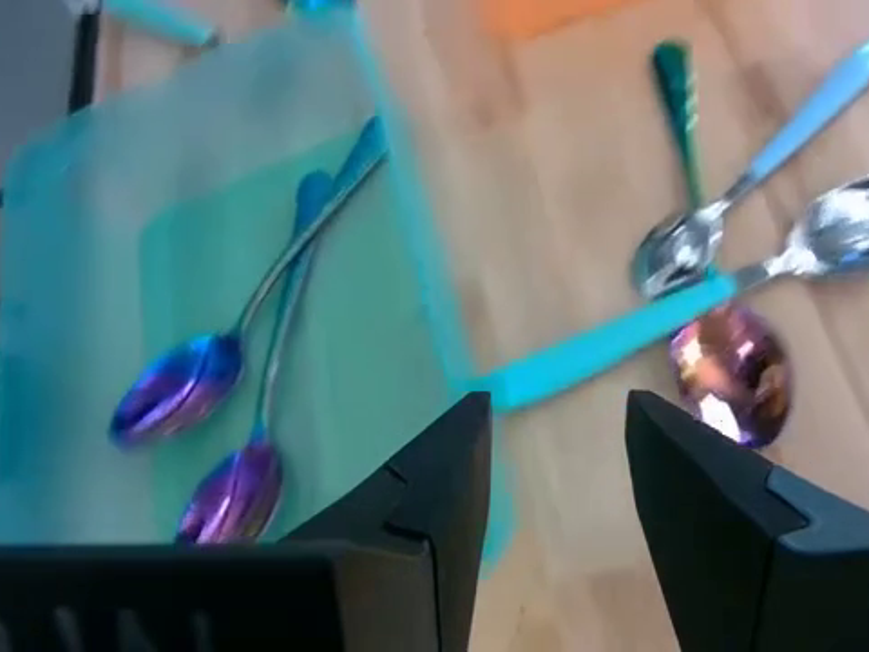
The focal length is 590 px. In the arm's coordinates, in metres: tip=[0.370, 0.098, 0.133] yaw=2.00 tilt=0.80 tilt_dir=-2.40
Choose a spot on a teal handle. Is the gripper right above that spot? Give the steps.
Teal handle: at (855, 73)
Where the gripper would land: (649, 500)
Gap right in the image ≈ 0.102 m
Gap up in the image ≈ 0.173 m
Image right, in the arm's axes = (cos(yaw), sin(yaw)) = (cos(2.00), sin(2.00)) = (-0.416, 0.909)
Image up, in the arm's axes = (-sin(yaw), cos(yaw)) = (-0.909, -0.416)
Move = gap right × image right + gap up × image up = 0.102 × (-0.416, 0.909) + 0.173 × (-0.909, -0.416) = (-0.200, 0.021) m
Target = tip + move = (0.370, 0.098) + (-0.200, 0.021) = (0.170, 0.119) m
Distance to move = √((-0.200)² + 0.021²) = 0.201 m
Lined up (within 0.02 m)? 0.201 ≥ 0.02, so no
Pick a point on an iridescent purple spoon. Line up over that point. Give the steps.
Iridescent purple spoon: at (187, 381)
Where the gripper would land: (649, 500)
Gap right in the image ≈ -0.199 m
Gap up in the image ≈ 0.054 m
Image right, in the arm's axes = (cos(yaw), sin(yaw)) = (cos(2.00), sin(2.00)) = (-0.416, 0.909)
Image up, in the arm's axes = (-sin(yaw), cos(yaw)) = (-0.909, -0.416)
Move = gap right × image right + gap up × image up = -0.199 × (-0.416, 0.909) + 0.054 × (-0.909, -0.416) = (0.034, -0.203) m
Target = tip + move = (0.370, 0.098) + (0.034, -0.203) = (0.404, -0.105) m
Distance to move = √(0.034² + (-0.203)²) = 0.206 m
Already lined up (within 0.02 m)? 0.206 ≥ 0.02, so no
